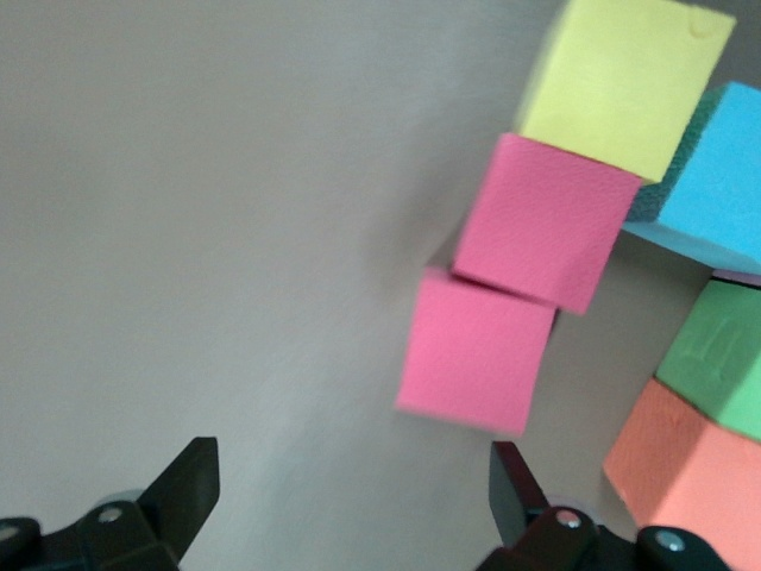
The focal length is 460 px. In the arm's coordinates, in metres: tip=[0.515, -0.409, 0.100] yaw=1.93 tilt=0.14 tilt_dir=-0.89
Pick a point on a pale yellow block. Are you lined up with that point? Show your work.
Pale yellow block: pixel (624, 66)
Where the gripper would land: (390, 373)
Offset right in the image ≈ 0.099 m
Offset up in the image ≈ 0.141 m
Image right, in the arm's axes = (cos(yaw), sin(yaw)) = (cos(1.93), sin(1.93)) = (-0.352, 0.936)
Image up, in the arm's axes = (-sin(yaw), cos(yaw)) = (-0.936, -0.352)
Move = offset right · image right + offset up · image up = 0.099 · (-0.352, 0.936) + 0.141 · (-0.936, -0.352) = (-0.167, 0.043) m
Target = tip + move = (0.515, -0.409) + (-0.167, 0.043) = (0.348, -0.366) m
Length of the move = √((-0.167)² + 0.043²) = 0.172 m
Lined up (within 0.02 m)? 0.172 ≥ 0.02, so no
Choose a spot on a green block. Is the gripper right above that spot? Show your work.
Green block: pixel (711, 363)
Where the gripper would land: (390, 373)
Offset right in the image ≈ 0.154 m
Offset up in the image ≈ 0.018 m
Image right, in the arm's axes = (cos(yaw), sin(yaw)) = (cos(1.93), sin(1.93)) = (-0.352, 0.936)
Image up, in the arm's axes = (-sin(yaw), cos(yaw)) = (-0.936, -0.352)
Move = offset right · image right + offset up · image up = 0.154 · (-0.352, 0.936) + 0.018 · (-0.936, -0.352) = (-0.071, 0.138) m
Target = tip + move = (0.515, -0.409) + (-0.071, 0.138) = (0.444, -0.271) m
Length of the move = √((-0.071)² + 0.138²) = 0.155 m
Lined up (within 0.02 m)? 0.155 ≥ 0.02, so no
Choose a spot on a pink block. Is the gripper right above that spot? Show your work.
Pink block: pixel (551, 208)
Where the gripper would land: (390, 373)
Offset right in the image ≈ 0.074 m
Offset up in the image ≈ 0.090 m
Image right, in the arm's axes = (cos(yaw), sin(yaw)) = (cos(1.93), sin(1.93)) = (-0.352, 0.936)
Image up, in the arm's axes = (-sin(yaw), cos(yaw)) = (-0.936, -0.352)
Move = offset right · image right + offset up · image up = 0.074 · (-0.352, 0.936) + 0.090 · (-0.936, -0.352) = (-0.110, 0.038) m
Target = tip + move = (0.515, -0.409) + (-0.110, 0.038) = (0.405, -0.371) m
Length of the move = √((-0.110)² + 0.038²) = 0.116 m
Lined up (within 0.02 m)? 0.116 ≥ 0.02, so no
